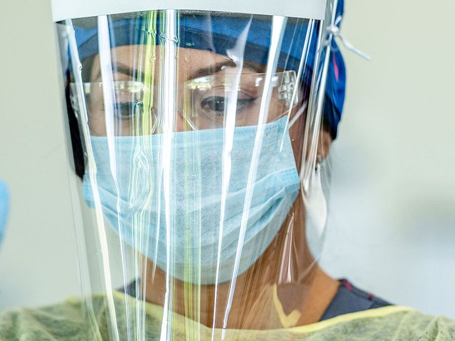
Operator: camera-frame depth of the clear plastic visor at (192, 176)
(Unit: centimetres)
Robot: 77.3
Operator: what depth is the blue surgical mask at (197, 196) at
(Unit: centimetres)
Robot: 77.2
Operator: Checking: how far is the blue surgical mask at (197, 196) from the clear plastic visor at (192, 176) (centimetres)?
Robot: 1.4
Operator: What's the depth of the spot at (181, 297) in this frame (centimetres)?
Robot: 78.1
